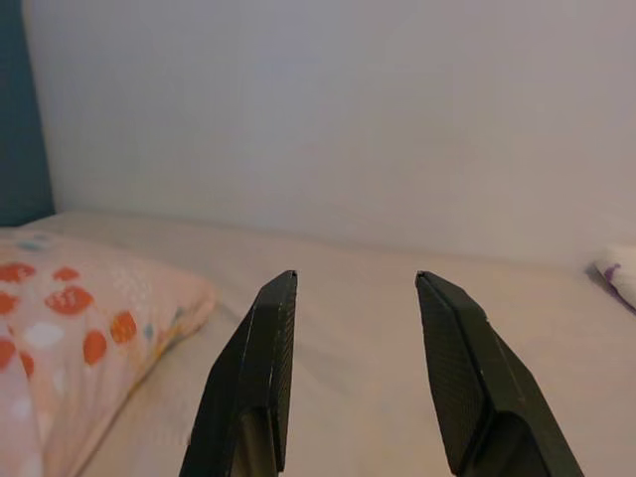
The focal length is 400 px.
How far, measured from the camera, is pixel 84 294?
1.295 ft

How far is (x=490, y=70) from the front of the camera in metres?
0.81

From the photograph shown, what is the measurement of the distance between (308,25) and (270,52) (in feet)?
0.29

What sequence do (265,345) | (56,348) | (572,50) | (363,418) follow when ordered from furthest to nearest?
(572,50) > (363,418) > (56,348) > (265,345)

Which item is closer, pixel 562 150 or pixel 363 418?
pixel 363 418

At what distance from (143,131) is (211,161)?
0.501 feet

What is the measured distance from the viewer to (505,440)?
67mm

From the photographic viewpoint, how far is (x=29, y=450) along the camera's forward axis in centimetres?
26.6

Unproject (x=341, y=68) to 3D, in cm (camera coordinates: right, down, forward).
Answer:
(4.6, -33.1, 81.2)

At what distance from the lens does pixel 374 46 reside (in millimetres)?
799

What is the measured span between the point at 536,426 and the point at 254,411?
0.147ft

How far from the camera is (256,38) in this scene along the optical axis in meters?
0.80

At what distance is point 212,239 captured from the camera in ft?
2.74

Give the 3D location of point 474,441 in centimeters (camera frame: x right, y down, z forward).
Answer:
(2.8, 3.7, 7.2)

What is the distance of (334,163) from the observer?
2.873 ft

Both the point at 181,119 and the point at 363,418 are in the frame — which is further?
the point at 181,119

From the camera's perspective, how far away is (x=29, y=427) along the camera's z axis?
273 mm

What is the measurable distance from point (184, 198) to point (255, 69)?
12.58 inches

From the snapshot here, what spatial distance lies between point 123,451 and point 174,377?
0.10 meters

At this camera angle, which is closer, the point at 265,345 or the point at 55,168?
the point at 265,345

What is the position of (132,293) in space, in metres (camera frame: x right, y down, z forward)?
(-0.201, 0.066, 0.438)

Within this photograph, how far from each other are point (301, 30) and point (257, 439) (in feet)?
2.77

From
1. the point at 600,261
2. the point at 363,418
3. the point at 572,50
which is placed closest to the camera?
the point at 363,418
